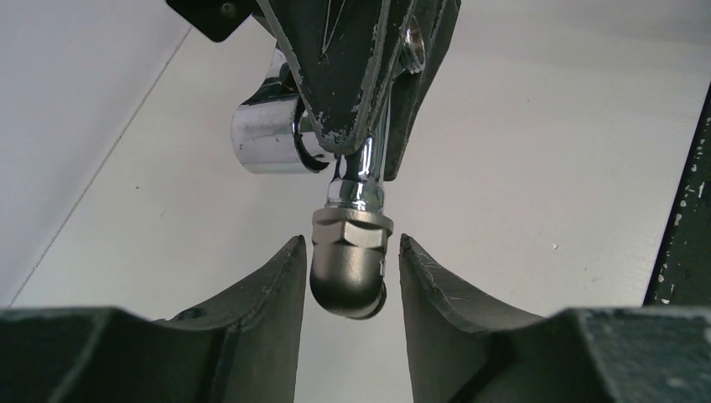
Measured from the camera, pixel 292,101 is 12.7 cm away.
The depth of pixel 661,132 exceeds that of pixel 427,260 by 20.5 cm.
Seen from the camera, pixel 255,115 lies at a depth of 13.0 cm.
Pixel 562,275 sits 30.7 cm from the camera.
